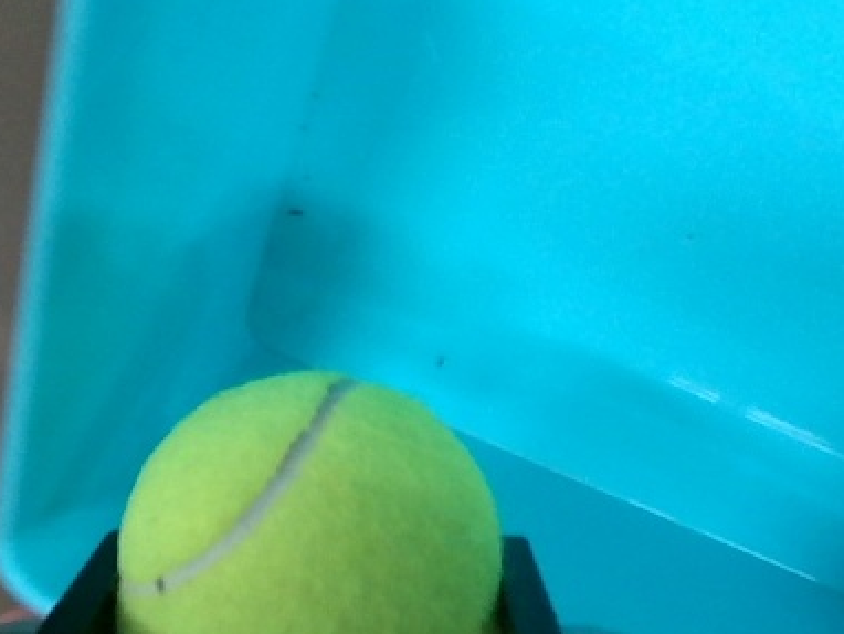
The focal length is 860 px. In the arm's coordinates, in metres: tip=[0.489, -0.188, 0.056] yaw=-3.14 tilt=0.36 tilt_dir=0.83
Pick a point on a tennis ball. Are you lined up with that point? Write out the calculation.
Tennis ball: at (310, 575)
Spot straight below the gripper: (423, 340)
Offset right in the image ≈ 0.011 m, after correcting for the viewing angle (in raw pixels, the point is left of the landing spot)
Offset up in the image ≈ 0.033 m, after correcting for the viewing angle (in raw pixels, the point is below the landing spot)
Image right, in the arm's axes = (cos(yaw), sin(yaw)) = (cos(-3.14), sin(-3.14)) = (-1.000, -0.002)
Image up, in the arm's axes = (-sin(yaw), cos(yaw)) = (0.002, -1.000)
Move = offset right × image right + offset up × image up = 0.011 × (-1.000, -0.002) + 0.033 × (0.002, -1.000) = (-0.011, -0.033) m
New position = tip + move = (0.489, -0.188) + (-0.011, -0.033) = (0.478, -0.221) m
Distance to move = √((-0.011)² + (-0.033)²) = 0.035 m
Lined up (within 0.02 m)? 0.035 ≥ 0.02, so no
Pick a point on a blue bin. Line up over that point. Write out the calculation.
Blue bin: at (144, 131)
Spot straight below the gripper: (423, 340)
Offset right in the image ≈ -0.039 m
Offset up in the image ≈ 0.080 m
Image right, in the arm's axes = (cos(yaw), sin(yaw)) = (cos(-3.14), sin(-3.14)) = (-1.000, -0.002)
Image up, in the arm's axes = (-sin(yaw), cos(yaw)) = (0.002, -1.000)
Move = offset right × image right + offset up × image up = -0.039 × (-1.000, -0.002) + 0.080 × (0.002, -1.000) = (0.039, -0.080) m
New position = tip + move = (0.489, -0.188) + (0.039, -0.080) = (0.528, -0.268) m
Distance to move = √(0.039² + (-0.080)²) = 0.089 m
Lined up to begin with (within 0.02 m)? 0.089 ≥ 0.02, so no
